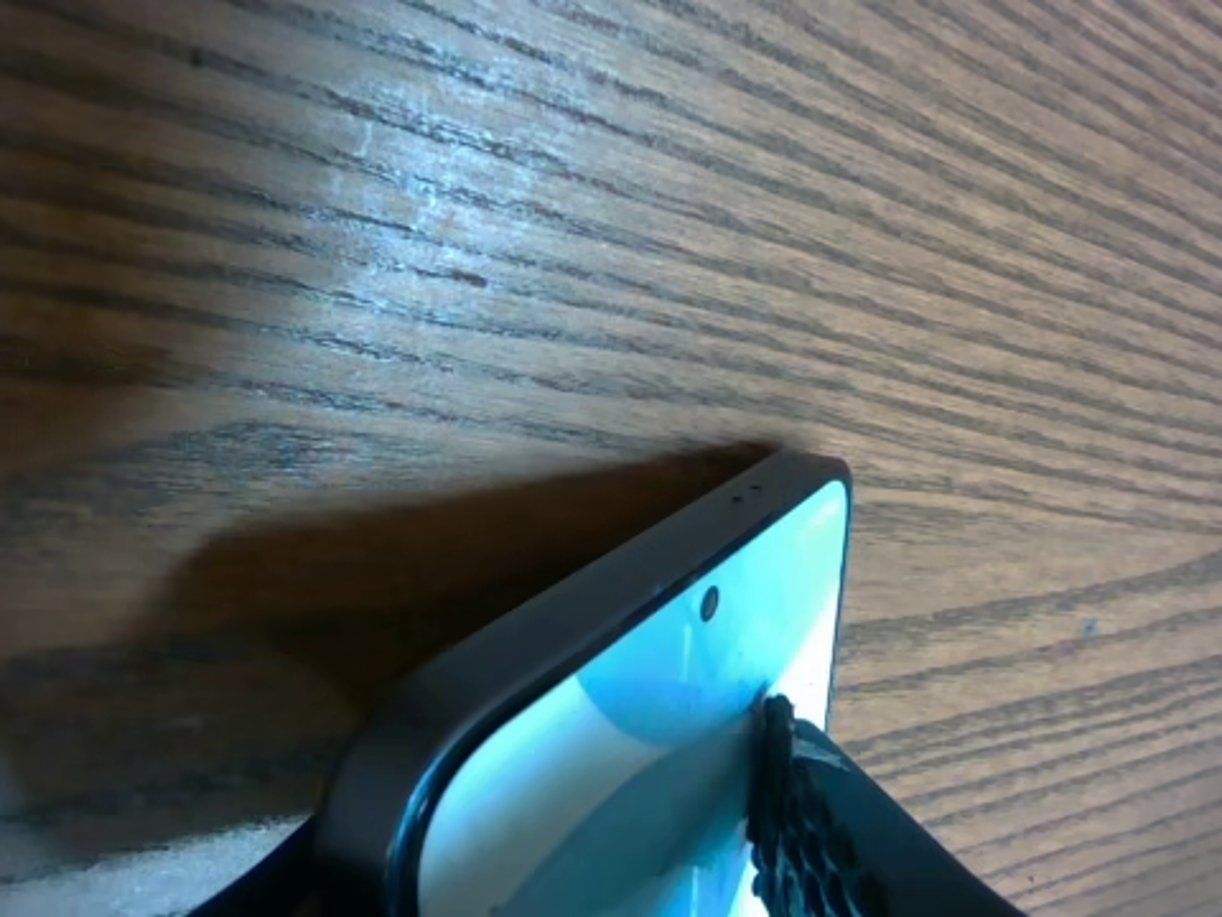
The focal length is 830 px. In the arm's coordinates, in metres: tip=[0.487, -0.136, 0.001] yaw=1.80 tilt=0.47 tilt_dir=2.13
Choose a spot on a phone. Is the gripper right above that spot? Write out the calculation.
Phone: at (540, 793)
Going straight down, the gripper lands at: (610, 752)
Offset right in the image ≈ -0.016 m
Offset up in the image ≈ 0.015 m, after correcting for the viewing angle (in raw pixels, the point is below the landing spot)
Image right, in the arm's axes = (cos(yaw), sin(yaw)) = (cos(1.80), sin(1.80)) = (-0.227, 0.974)
Image up, in the arm's axes = (-sin(yaw), cos(yaw)) = (-0.974, -0.227)
Move = offset right · image right + offset up · image up = -0.016 · (-0.227, 0.974) + 0.015 · (-0.974, -0.227) = (-0.011, -0.019) m
Goal = tip + move = (0.487, -0.136) + (-0.011, -0.019) = (0.476, -0.155) m
Distance to move = √((-0.011)² + (-0.019)²) = 0.022 m
Lined up (within 0.02 m)? 0.022 ≥ 0.02, so no
